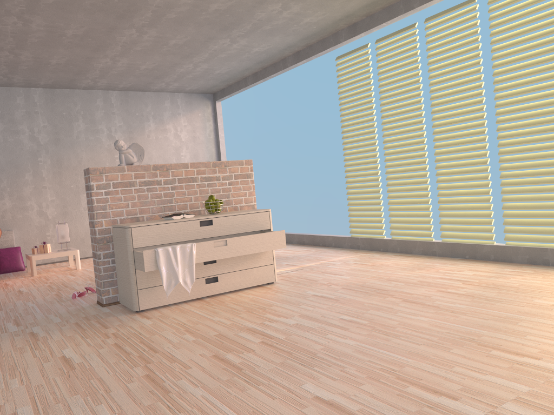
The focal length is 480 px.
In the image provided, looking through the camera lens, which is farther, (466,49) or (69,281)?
(69,281)

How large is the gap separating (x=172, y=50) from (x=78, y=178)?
8.57 ft

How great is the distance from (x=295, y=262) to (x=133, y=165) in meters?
1.98

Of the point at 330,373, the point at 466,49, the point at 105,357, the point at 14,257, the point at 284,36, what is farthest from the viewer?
the point at 14,257

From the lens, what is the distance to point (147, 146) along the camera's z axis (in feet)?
24.7

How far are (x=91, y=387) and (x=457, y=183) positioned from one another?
3.47 metres

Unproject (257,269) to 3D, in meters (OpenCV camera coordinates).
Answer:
(-0.16, 0.49, 3.82)

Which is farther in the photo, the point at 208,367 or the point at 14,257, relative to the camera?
the point at 14,257

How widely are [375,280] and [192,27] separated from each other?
3.09 m

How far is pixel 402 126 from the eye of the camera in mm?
4770

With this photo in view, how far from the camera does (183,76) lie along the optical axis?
678 centimetres

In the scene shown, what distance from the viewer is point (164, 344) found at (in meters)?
2.56

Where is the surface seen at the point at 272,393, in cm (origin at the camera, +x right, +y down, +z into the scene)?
(-2, 71, 182)

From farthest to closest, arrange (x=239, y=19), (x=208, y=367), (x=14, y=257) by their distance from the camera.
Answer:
(x=14, y=257), (x=239, y=19), (x=208, y=367)

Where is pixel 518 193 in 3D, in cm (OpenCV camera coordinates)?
(193, -11, 384)

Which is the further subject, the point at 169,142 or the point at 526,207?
the point at 169,142

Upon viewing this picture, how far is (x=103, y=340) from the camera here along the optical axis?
8.96 feet

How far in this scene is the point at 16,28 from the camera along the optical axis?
4463 millimetres

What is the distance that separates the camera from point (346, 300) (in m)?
3.15

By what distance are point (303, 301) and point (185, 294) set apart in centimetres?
89

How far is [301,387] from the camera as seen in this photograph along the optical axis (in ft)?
6.08

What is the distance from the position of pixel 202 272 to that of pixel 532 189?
8.62 feet

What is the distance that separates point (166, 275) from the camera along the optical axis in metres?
3.20
